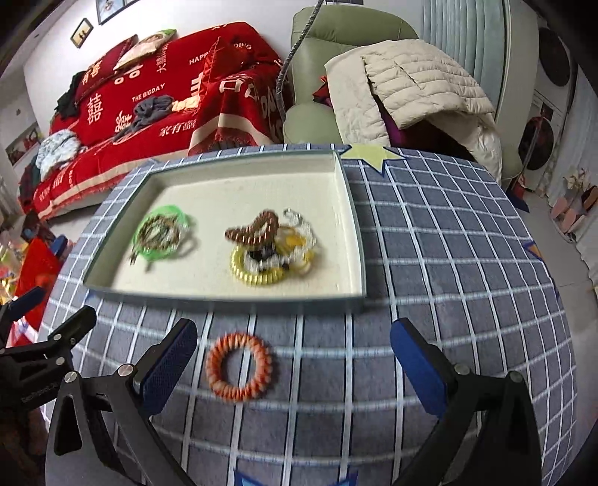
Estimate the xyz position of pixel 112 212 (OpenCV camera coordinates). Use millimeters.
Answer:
(-312, -75, 304)

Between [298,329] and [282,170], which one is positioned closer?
[298,329]

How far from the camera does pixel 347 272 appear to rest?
0.20 metres

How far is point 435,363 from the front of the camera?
66mm

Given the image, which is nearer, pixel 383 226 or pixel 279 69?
pixel 383 226

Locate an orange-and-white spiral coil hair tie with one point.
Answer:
(239, 365)

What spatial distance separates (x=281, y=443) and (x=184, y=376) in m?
0.09

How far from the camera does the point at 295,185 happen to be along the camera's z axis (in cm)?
28.6

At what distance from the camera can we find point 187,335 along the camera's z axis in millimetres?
94

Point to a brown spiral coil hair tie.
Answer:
(257,228)

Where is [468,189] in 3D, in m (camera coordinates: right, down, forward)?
(0.276, -0.104, 0.273)

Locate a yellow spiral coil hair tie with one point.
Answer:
(253, 278)

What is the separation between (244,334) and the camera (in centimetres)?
16.6

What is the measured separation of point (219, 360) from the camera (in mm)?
156

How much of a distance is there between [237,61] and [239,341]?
120.8cm

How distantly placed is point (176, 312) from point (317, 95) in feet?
2.86

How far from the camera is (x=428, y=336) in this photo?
0.16m

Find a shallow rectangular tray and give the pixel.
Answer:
(354,231)

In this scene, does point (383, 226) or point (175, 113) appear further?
point (175, 113)

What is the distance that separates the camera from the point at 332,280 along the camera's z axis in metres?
0.20

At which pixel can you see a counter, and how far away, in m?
[449, 262], 0.198 m

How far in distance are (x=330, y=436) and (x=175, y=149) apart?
1.06m
